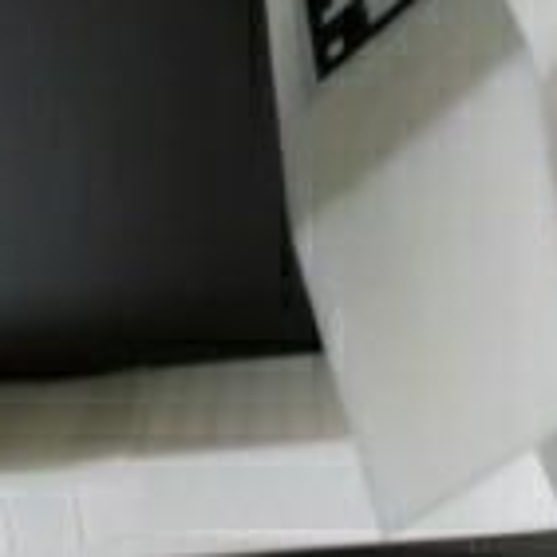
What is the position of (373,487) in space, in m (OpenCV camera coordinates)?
(0.015, 0.019, 0.099)

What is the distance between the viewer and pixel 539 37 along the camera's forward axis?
167 millimetres

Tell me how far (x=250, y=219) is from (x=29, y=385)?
0.078 metres

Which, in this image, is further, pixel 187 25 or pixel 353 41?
pixel 187 25

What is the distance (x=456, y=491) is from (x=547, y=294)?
2.3 centimetres

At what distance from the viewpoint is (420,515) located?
0.101m

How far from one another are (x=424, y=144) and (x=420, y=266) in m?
0.010

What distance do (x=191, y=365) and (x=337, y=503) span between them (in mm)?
55

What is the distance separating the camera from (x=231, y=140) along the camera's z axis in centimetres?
18.3

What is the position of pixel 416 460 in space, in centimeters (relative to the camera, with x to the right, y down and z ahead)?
(2.2, 1.6, 9.8)

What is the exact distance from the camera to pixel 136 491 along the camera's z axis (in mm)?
173

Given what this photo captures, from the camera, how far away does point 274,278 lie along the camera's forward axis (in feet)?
0.630

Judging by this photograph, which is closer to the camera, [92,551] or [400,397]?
[400,397]

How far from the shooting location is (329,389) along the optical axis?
0.184m

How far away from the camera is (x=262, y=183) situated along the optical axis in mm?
185

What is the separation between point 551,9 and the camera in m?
0.165

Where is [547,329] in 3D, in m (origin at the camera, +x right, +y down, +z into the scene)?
(0.040, 0.004, 0.092)

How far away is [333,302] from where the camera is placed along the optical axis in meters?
0.092

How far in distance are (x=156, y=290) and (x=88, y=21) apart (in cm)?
4.8

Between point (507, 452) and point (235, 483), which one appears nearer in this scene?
point (507, 452)

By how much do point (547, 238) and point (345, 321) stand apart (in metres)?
0.029
